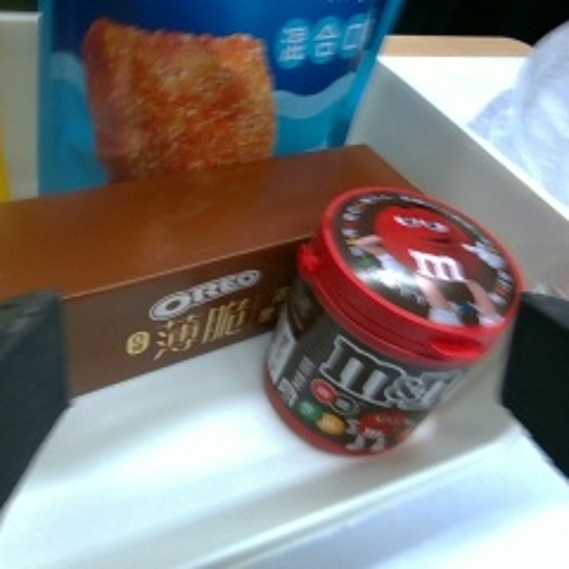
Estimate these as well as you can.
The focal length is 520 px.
Operator: Checking: how far is the biscuit box at (124, 269) from the candy tub at (390, 321)?
Robot: Around 0.080 meters
Operator: Ignore everything else; how wide is the candy tub at (390, 321)?
Robot: Around 0.064 meters
Operator: Please report the distance between the lens and the candy tub at (390, 321).
Robot: Around 0.142 meters
Operator: Give me a length estimate for the candy tub at (390, 321).
Robot: Around 0.094 meters
